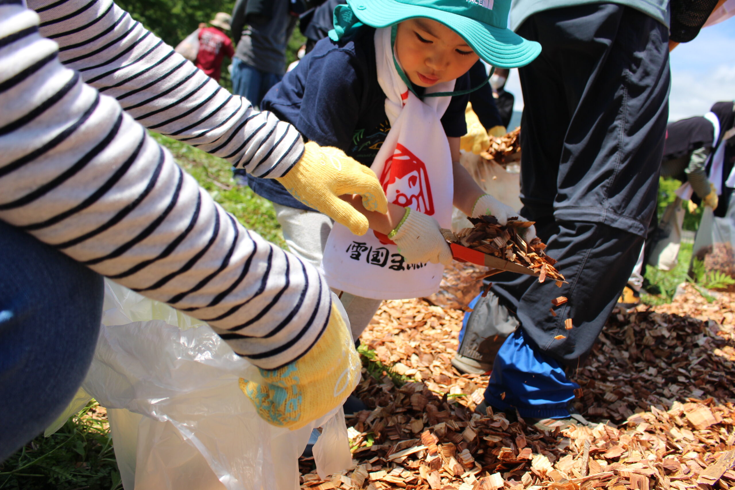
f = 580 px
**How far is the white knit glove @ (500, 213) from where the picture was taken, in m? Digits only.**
0.919

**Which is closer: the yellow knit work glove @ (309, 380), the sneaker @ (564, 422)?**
yellow knit work glove

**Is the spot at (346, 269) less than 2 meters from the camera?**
Yes.

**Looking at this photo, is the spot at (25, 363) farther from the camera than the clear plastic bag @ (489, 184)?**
No.

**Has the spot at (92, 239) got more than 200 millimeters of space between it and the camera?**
Yes.

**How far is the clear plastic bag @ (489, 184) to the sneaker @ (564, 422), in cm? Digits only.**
63.1

